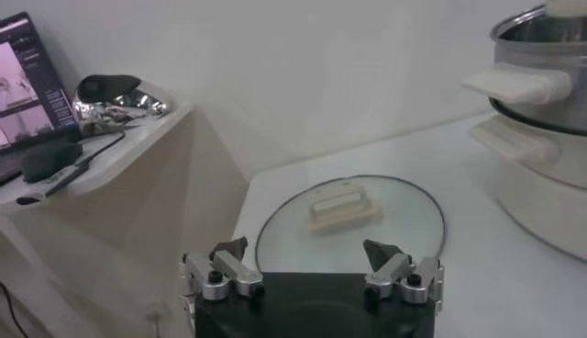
1. depth of the cover at (404, 216)
Options: 25 cm | 143 cm | 80 cm | 45 cm
45 cm
2. Compute the depth of the surface at (130, 180) in camera coordinates.
Options: 76 cm | 45 cm
76 cm
3. What's the camera's distance to the surface at (172, 223)?
Options: 82 cm | 53 cm | 34 cm
82 cm
4. For this image, determine the depth of the surface at (526, 197).
Options: 34 cm | 23 cm | 78 cm | 52 cm
34 cm
